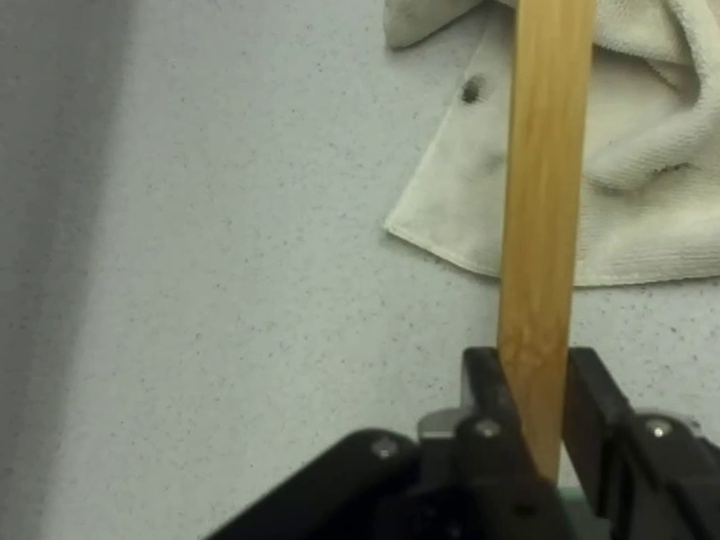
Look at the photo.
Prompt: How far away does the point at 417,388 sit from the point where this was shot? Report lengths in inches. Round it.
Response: approximately 14 in

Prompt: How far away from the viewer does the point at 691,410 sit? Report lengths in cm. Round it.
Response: approximately 28 cm

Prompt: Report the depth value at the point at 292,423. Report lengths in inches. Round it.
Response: approximately 15 in

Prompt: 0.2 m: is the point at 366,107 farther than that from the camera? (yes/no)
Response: yes

